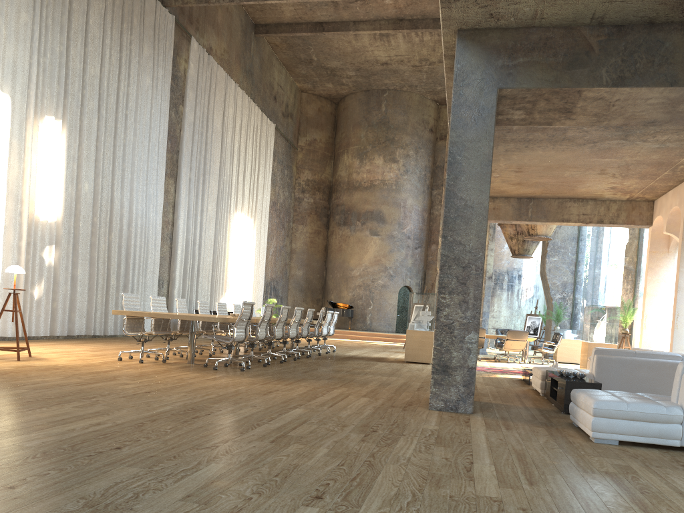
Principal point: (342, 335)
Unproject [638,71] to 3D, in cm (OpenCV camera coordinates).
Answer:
(282, -251, 557)

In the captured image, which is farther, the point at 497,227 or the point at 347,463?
the point at 497,227

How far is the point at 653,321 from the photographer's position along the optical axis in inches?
500

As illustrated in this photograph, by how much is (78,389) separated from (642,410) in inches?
201

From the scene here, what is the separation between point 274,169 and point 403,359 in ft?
47.3

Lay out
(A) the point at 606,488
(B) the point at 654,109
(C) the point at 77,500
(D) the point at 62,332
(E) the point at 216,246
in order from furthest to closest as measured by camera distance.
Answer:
(E) the point at 216,246, (D) the point at 62,332, (B) the point at 654,109, (A) the point at 606,488, (C) the point at 77,500

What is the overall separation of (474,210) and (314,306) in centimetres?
2353

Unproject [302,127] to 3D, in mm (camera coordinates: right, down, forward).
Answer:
(-1884, -10058, 28301)

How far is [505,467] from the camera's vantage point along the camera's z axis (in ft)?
12.3

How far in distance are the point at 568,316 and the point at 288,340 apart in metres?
9.24

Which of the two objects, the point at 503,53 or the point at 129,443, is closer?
the point at 129,443

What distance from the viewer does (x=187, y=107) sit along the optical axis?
17.0 m

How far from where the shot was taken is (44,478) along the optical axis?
2840mm

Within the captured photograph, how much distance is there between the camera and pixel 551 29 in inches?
225

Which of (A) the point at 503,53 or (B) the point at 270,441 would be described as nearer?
(B) the point at 270,441

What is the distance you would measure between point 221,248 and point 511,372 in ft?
38.3

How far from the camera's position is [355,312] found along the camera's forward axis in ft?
90.7

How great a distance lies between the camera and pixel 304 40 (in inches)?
901

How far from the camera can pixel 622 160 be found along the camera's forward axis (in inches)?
389

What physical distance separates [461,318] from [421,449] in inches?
86.5

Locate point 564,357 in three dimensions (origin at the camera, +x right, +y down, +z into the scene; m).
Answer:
(6.53, 0.64, 17.25)

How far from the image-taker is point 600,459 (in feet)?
13.7

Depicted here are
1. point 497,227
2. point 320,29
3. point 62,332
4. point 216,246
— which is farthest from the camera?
point 497,227
